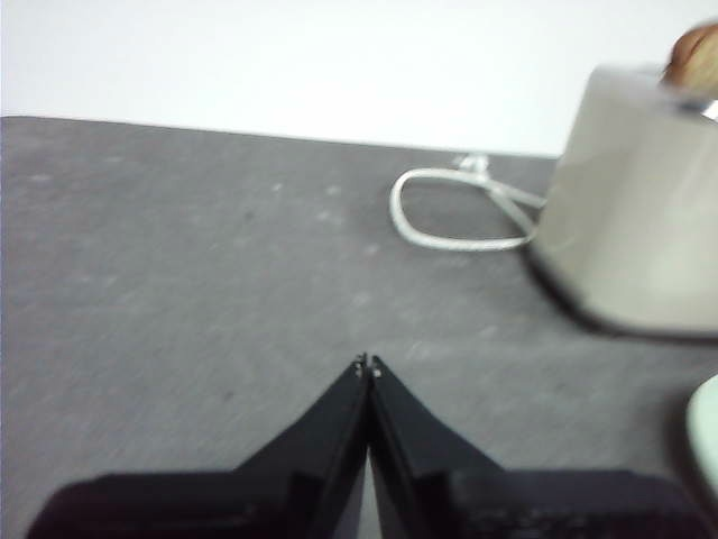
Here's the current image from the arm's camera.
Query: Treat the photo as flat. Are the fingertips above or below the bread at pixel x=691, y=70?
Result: below
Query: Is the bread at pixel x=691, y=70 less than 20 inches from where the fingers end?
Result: yes
